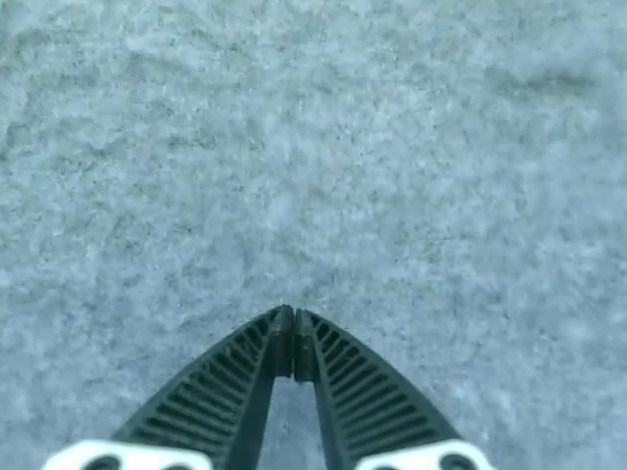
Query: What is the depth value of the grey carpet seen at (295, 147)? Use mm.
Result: About 148 mm from the camera.
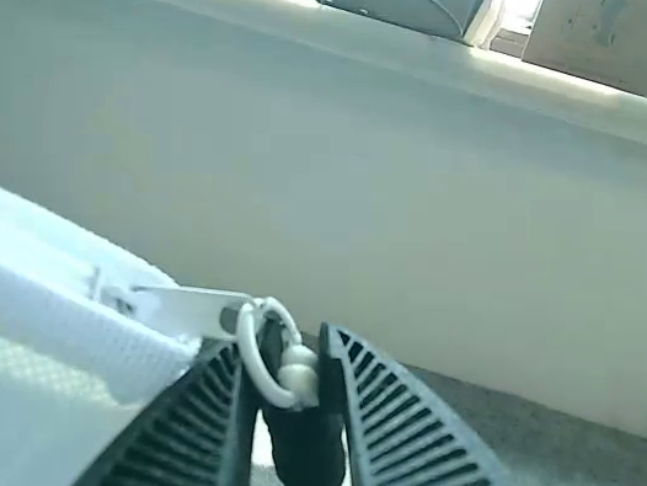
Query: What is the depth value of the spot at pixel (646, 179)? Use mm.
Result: About 485 mm from the camera.
